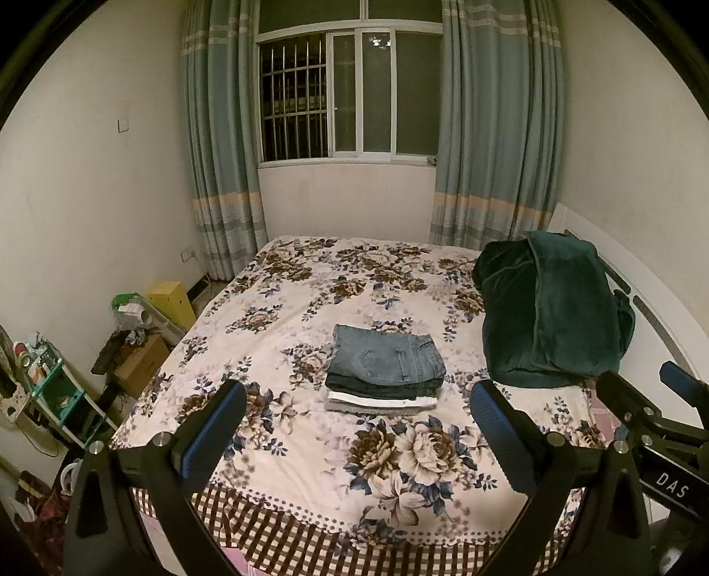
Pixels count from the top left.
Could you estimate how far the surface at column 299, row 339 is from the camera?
About 101.6 cm.
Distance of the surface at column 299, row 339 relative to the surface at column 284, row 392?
24.9 cm
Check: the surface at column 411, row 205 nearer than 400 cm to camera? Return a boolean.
true
